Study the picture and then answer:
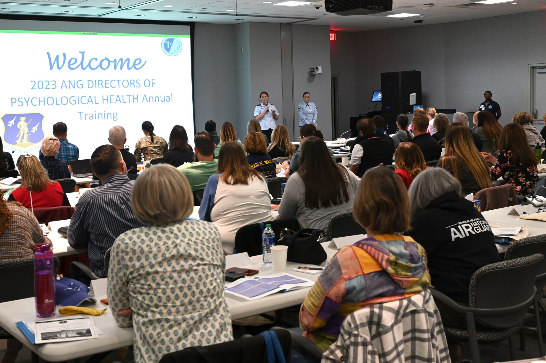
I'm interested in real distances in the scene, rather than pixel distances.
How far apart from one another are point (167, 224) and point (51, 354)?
1.86 ft

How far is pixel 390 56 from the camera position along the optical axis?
1667cm

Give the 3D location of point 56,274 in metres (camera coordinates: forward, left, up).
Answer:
(2.86, 1.08, -0.46)

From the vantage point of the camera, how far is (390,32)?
16.5 m

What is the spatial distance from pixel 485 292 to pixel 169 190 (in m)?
1.47

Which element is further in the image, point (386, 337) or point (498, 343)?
point (498, 343)

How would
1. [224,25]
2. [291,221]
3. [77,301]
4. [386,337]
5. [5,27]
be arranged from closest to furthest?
[386,337] < [77,301] < [291,221] < [5,27] < [224,25]

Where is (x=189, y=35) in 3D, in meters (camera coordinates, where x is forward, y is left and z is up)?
(13.28, 1.95, 3.40)

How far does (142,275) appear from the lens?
6.28 ft

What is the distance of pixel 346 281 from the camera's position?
1.91 m

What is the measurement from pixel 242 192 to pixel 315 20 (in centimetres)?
1080

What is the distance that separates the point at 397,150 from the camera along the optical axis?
4606 mm

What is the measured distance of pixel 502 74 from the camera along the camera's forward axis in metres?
14.3

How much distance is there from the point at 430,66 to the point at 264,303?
14.7 m

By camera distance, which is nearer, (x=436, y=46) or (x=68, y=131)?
(x=68, y=131)

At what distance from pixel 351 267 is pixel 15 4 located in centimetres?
976

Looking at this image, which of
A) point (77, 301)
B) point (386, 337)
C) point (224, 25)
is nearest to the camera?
point (386, 337)

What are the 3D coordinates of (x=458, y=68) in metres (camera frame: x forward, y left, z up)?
(15.24, -4.93, 3.01)

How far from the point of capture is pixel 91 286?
8.27 feet

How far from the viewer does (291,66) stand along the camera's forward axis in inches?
566

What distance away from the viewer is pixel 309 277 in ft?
8.55

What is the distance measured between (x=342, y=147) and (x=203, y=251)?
7.29 meters
